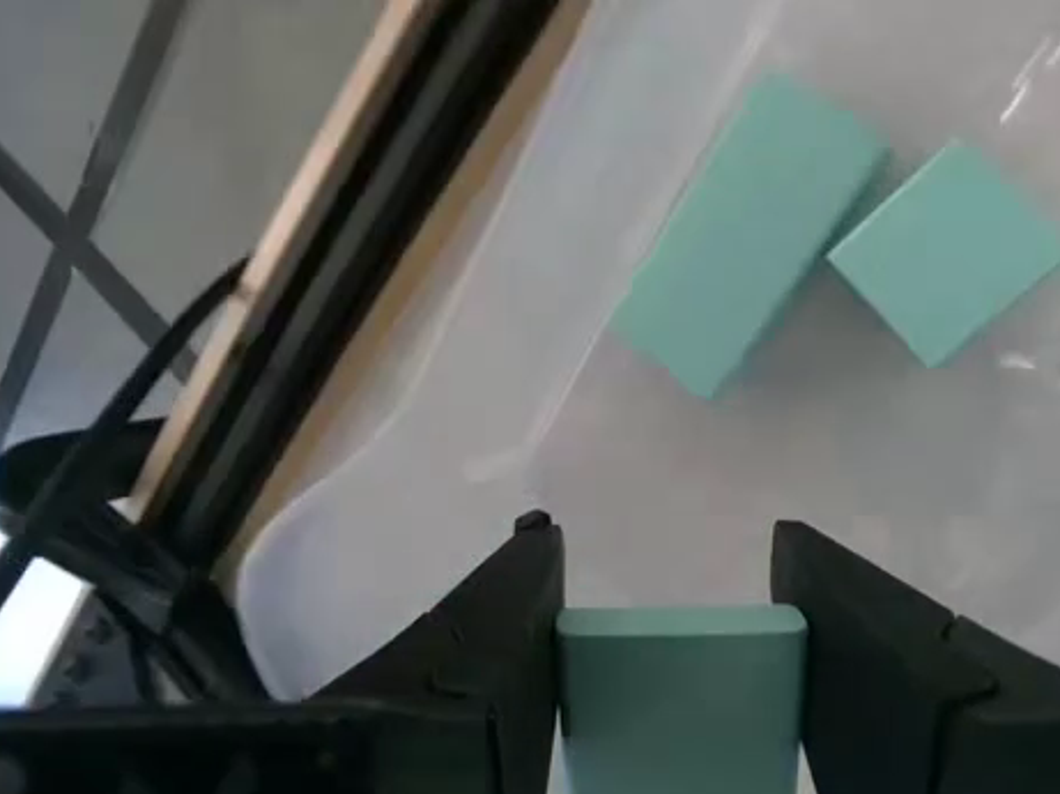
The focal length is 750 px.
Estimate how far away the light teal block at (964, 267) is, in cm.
13.4
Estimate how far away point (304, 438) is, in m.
0.239
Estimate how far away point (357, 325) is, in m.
0.226
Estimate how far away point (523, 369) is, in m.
0.204
